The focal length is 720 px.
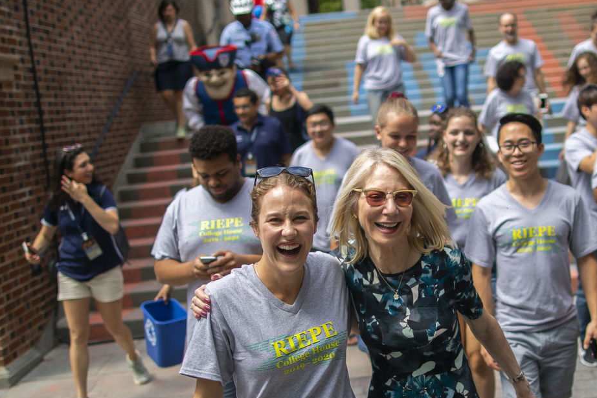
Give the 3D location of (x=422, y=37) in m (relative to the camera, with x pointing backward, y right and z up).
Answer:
(-14.84, 2.61, 3.39)

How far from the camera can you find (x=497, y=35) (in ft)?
47.9

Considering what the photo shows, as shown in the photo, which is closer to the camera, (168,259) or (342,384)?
(342,384)

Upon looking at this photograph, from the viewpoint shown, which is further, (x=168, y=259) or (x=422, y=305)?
(x=168, y=259)

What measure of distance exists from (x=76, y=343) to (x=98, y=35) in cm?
520

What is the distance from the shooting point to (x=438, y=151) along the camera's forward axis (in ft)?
16.9

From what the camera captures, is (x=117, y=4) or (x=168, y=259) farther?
(x=117, y=4)

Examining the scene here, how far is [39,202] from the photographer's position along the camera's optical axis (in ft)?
24.7

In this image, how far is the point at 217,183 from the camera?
12.6ft

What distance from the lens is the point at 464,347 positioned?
261cm

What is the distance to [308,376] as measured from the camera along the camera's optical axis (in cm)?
243

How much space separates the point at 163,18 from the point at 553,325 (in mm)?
8158

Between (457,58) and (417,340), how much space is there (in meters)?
6.75

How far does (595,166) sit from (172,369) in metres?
3.87

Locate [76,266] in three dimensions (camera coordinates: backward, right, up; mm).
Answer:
(-5467, -1553, -477)

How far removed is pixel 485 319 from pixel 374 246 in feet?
1.63

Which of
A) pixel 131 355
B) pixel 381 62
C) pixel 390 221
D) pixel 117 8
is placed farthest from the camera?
pixel 117 8

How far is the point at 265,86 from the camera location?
26.1 ft

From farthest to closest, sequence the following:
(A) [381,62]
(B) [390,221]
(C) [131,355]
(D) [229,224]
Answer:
1. (A) [381,62]
2. (C) [131,355]
3. (D) [229,224]
4. (B) [390,221]

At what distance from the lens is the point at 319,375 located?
95.7 inches

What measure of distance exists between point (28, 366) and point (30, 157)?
196 centimetres

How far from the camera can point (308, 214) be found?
2433mm

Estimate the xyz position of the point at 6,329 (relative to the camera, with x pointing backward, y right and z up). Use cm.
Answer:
(-664, -244, -111)
